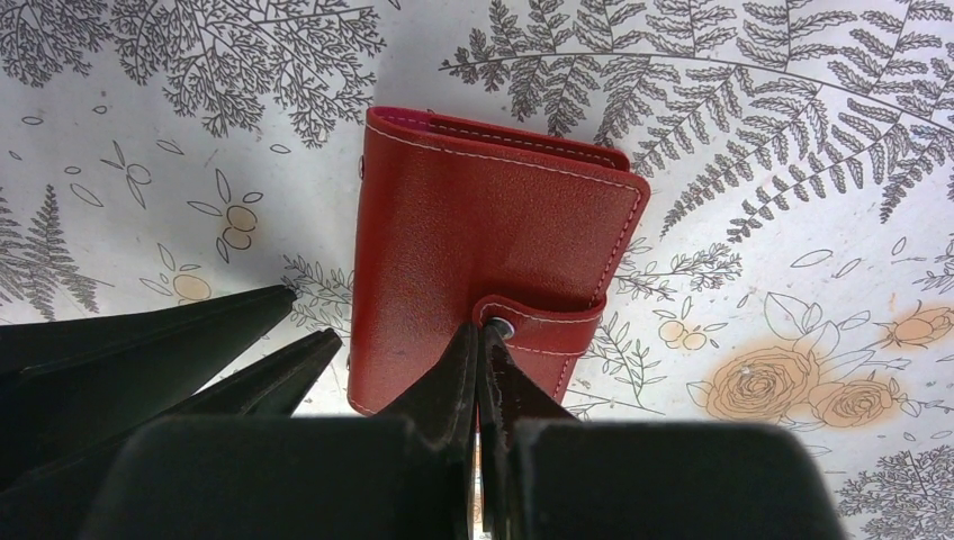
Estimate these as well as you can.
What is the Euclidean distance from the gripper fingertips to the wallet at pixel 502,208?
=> 4.1 centimetres from the fingertips.
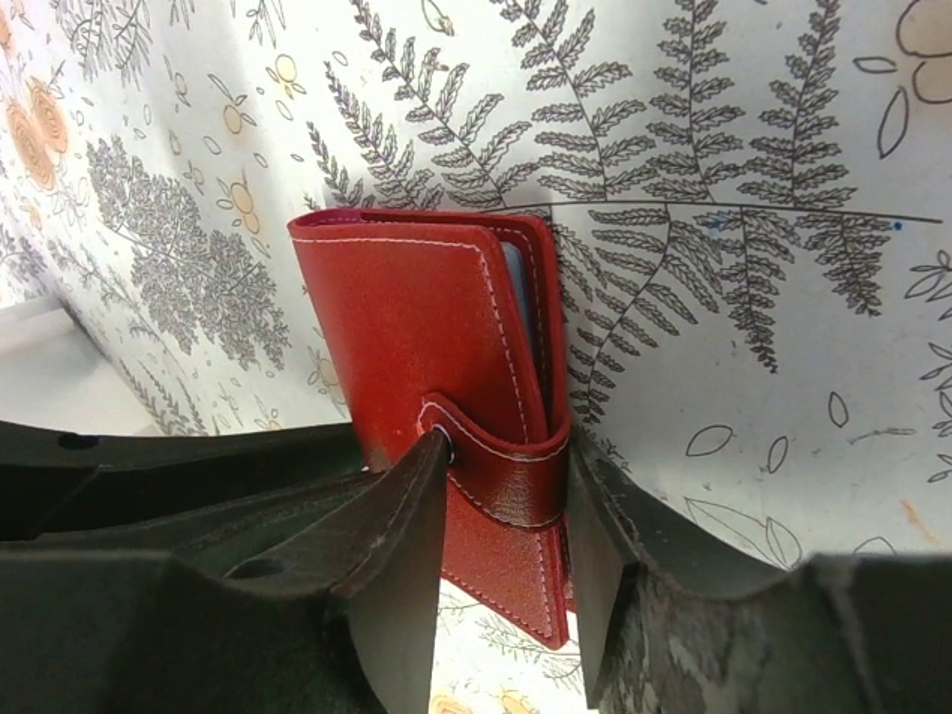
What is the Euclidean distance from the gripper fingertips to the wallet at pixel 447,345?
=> 3.0 centimetres from the fingertips.
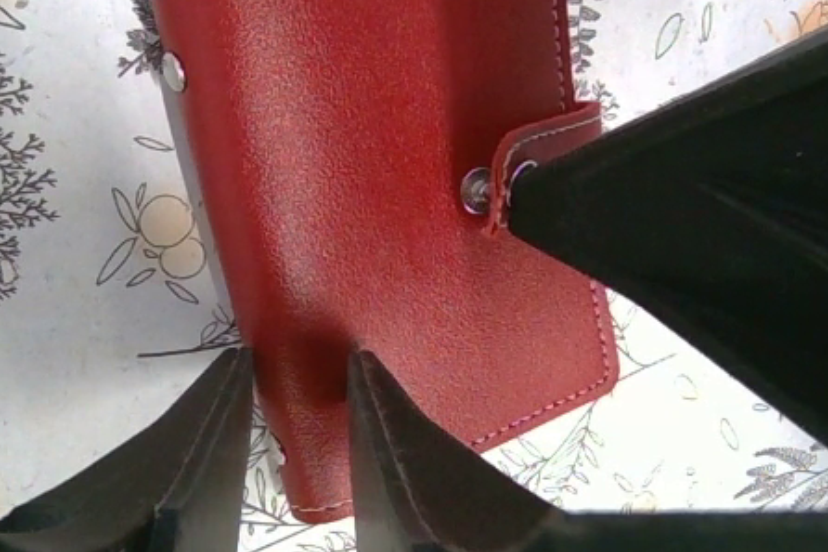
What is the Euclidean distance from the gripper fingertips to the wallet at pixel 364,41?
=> 5.9 centimetres from the fingertips.
